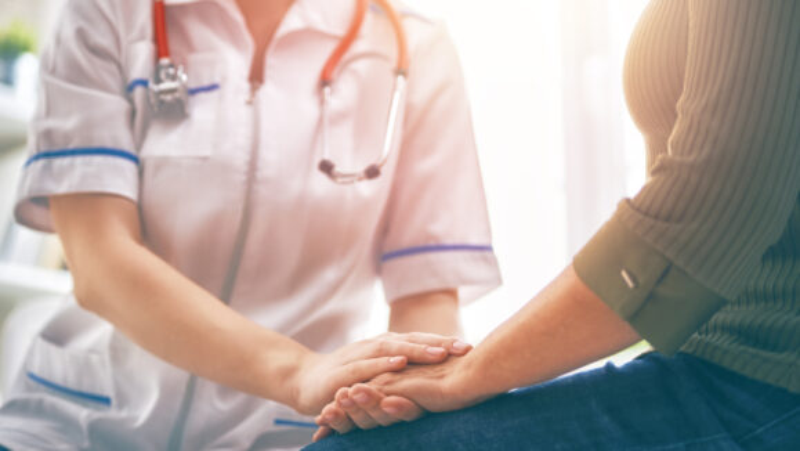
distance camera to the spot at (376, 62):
137 cm
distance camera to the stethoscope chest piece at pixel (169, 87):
125 cm
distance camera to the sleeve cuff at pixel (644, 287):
86 cm
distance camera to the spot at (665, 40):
97 cm
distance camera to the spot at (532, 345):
91 cm
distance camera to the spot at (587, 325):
89 cm
